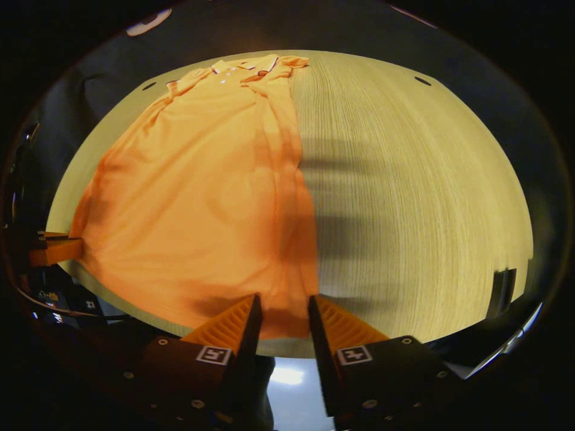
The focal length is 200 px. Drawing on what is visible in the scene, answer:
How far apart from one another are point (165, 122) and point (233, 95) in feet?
0.376

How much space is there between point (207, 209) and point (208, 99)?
221 mm

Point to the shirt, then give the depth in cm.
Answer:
[196,197], 16.3 cm

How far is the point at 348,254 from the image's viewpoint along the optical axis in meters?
0.143

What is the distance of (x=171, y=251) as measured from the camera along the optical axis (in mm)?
146

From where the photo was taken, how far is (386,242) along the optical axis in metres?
0.145

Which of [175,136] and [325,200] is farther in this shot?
[175,136]

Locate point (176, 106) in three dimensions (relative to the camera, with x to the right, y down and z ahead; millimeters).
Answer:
(-185, -212, 231)

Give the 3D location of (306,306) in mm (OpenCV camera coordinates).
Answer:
(15, 78, 128)

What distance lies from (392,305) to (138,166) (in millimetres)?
319

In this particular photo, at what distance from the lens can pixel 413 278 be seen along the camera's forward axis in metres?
0.131

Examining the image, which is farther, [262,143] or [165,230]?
[262,143]

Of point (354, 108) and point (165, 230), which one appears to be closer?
point (165, 230)

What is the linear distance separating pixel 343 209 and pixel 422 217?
83mm

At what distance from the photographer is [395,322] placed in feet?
0.388

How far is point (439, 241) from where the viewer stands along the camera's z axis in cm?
14.1

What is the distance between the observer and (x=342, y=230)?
15.1cm

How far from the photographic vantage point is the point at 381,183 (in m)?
0.166
